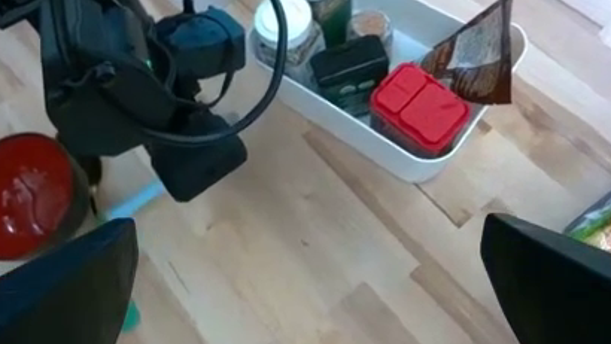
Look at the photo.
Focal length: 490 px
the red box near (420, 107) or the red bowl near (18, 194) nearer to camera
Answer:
the red box
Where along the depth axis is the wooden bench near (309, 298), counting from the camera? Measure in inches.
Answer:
15.9 inches
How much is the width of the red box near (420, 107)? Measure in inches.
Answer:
2.6 inches
